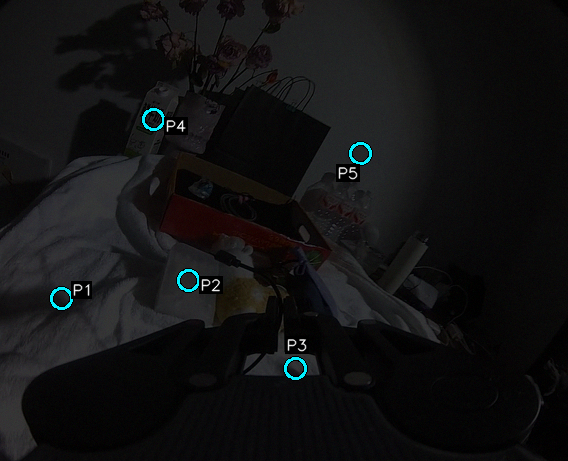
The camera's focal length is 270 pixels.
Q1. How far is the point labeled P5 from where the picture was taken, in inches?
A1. about 31.8 in

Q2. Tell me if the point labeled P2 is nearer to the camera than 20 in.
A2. yes

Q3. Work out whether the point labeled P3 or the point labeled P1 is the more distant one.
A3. the point labeled P3

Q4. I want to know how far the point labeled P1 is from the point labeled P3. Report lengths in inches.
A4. about 11.0 in

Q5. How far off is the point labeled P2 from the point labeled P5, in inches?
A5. about 28.0 in

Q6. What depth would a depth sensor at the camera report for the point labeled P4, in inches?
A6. about 21.1 in

